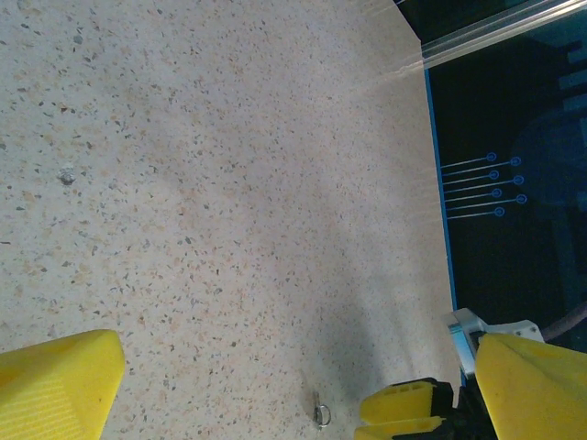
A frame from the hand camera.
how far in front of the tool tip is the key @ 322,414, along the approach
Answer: 121 mm from the fingertips.
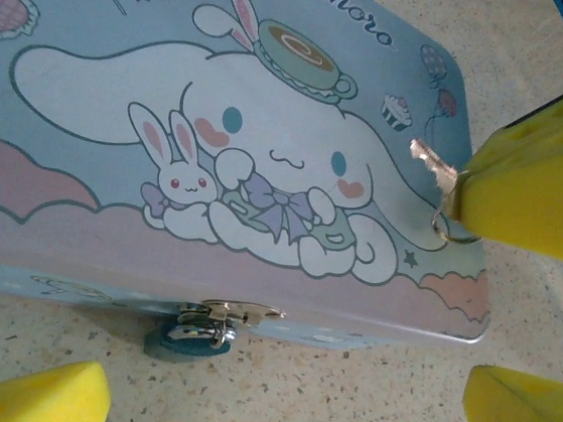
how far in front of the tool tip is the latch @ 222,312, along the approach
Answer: 16 mm from the fingertips.
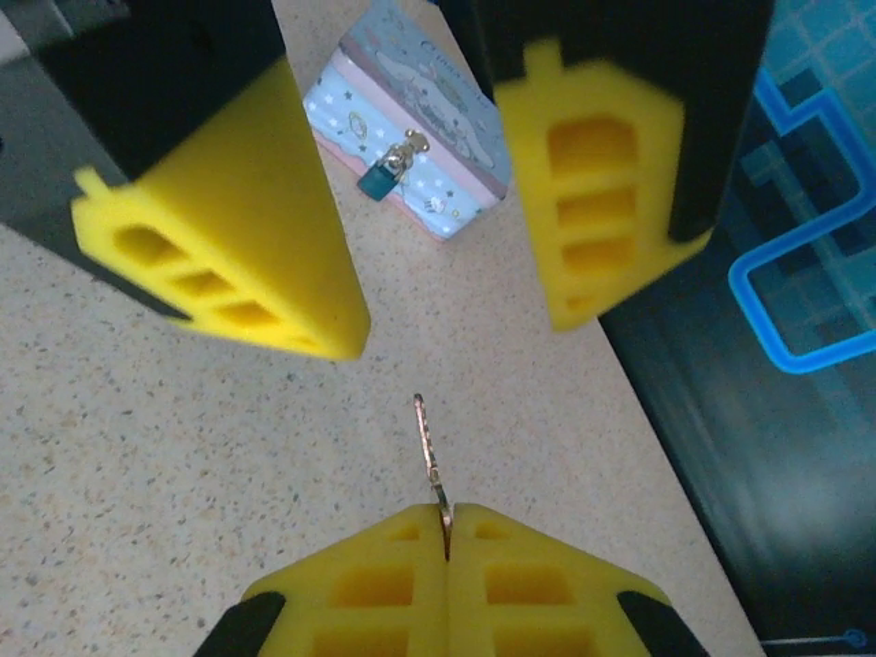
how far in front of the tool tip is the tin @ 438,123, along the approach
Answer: 391 mm from the fingertips.
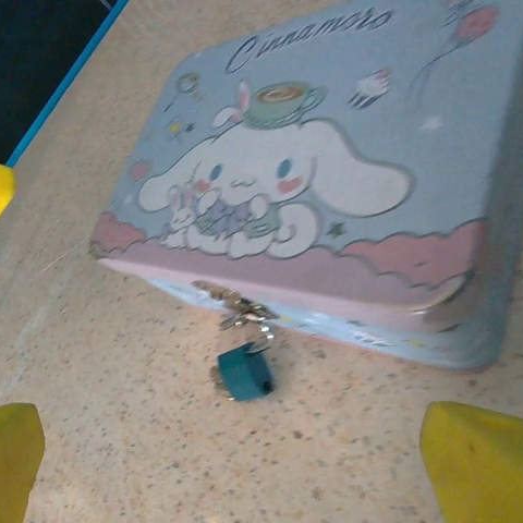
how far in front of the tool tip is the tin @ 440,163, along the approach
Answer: 51 mm from the fingertips.
